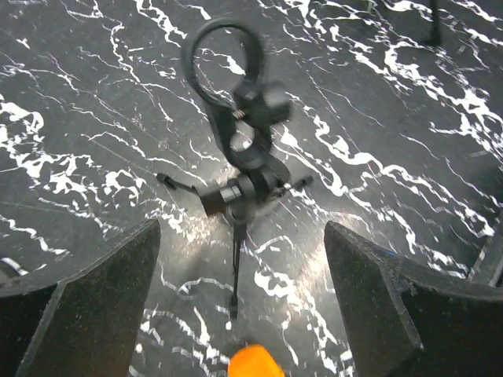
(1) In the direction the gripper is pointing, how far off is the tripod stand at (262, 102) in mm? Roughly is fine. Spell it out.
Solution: eighteen millimetres
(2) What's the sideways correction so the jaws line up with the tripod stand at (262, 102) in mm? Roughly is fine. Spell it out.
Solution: right by eight millimetres
